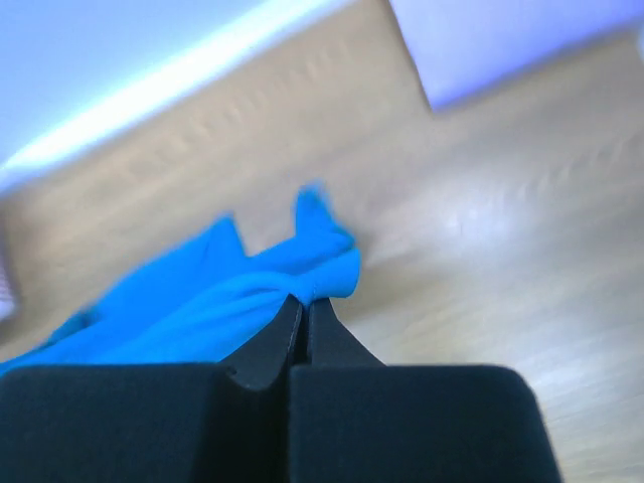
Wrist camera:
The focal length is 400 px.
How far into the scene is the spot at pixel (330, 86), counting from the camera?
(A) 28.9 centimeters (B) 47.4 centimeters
(B)
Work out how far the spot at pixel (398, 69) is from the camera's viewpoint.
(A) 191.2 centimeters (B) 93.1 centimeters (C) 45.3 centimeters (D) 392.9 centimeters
(C)
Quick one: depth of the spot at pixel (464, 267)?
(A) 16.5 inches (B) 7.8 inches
(A)
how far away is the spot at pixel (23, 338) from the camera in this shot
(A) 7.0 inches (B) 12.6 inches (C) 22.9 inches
(C)
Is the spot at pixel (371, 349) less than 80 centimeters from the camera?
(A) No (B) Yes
(B)
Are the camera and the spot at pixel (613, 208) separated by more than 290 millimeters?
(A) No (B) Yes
(B)
